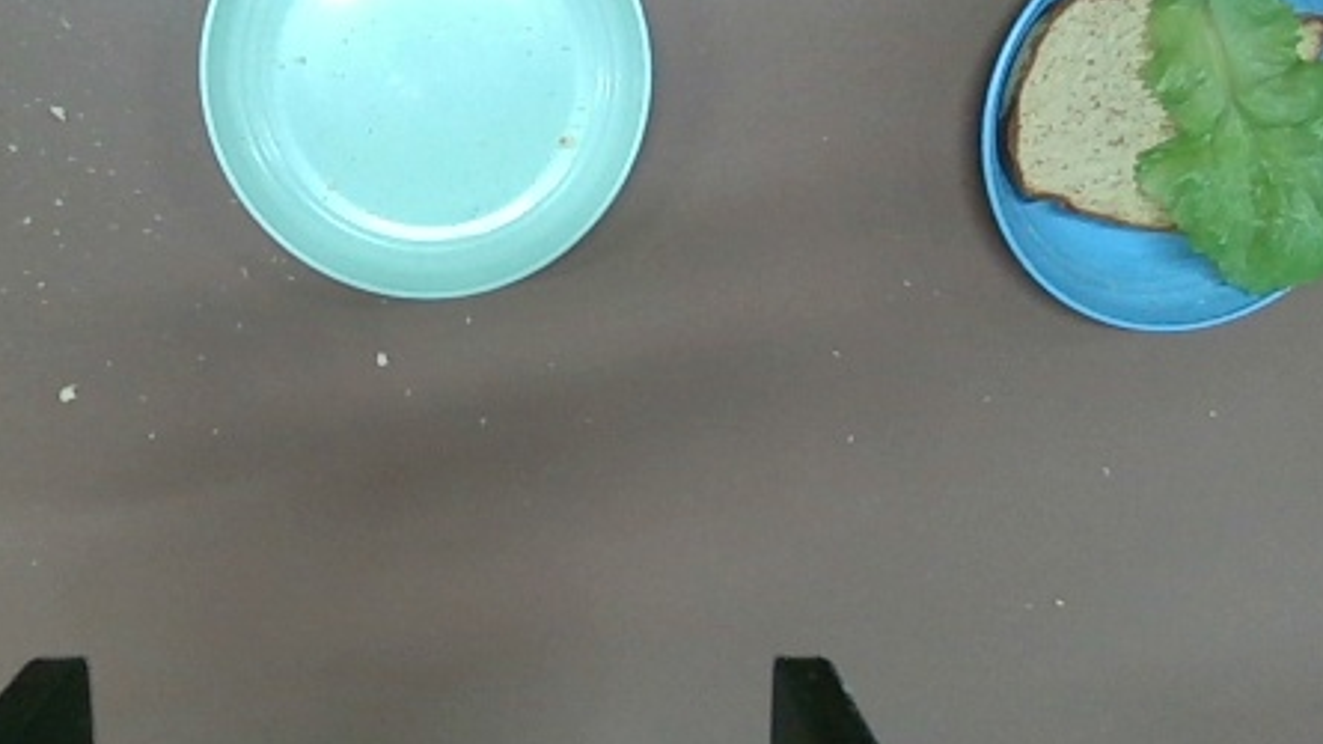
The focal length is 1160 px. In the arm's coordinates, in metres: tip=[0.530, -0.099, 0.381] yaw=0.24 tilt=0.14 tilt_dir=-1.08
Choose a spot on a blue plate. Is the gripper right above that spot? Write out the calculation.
Blue plate: at (423, 37)
Spot straight below the gripper: (456, 194)
Offset right in the image ≈ -0.012 m
Offset up in the image ≈ 0.072 m
Image right, in the arm's axes = (cos(yaw), sin(yaw)) = (cos(0.24), sin(0.24)) = (0.971, 0.238)
Image up, in the arm's axes = (-sin(yaw), cos(yaw)) = (-0.238, 0.971)
Move = offset right × image right + offset up × image up = -0.012 × (0.971, 0.238) + 0.072 × (-0.238, 0.971) = (-0.029, 0.067) m
Target = tip + move = (0.530, -0.099) + (-0.029, 0.067) = (0.501, -0.032) m
Length of the move = √((-0.029)² + 0.067²) = 0.073 m
Lined up (within 0.02 m)? 0.073 ≥ 0.02, so no
